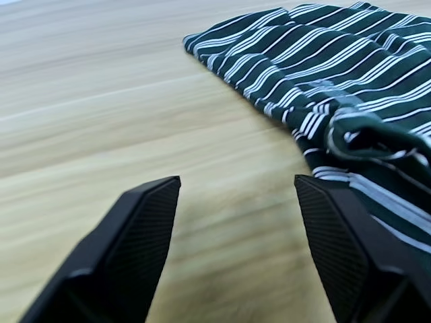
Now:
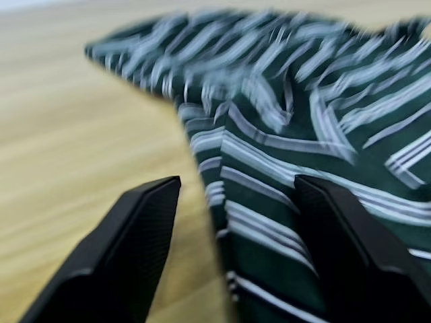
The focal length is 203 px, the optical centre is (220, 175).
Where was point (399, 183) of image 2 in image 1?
out of view
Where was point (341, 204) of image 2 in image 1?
on the gripper
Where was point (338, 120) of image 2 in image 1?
out of view
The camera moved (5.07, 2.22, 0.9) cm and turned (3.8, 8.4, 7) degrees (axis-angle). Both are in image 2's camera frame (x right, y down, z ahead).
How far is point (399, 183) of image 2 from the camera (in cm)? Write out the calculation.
Match in image 1: out of view, so can't triangulate
Estimated depth ≈ 10.7 cm
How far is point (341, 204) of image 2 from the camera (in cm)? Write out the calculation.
Match in image 1: it moves with the camera, so can't triangulate
Estimated depth ≈ 6.4 cm
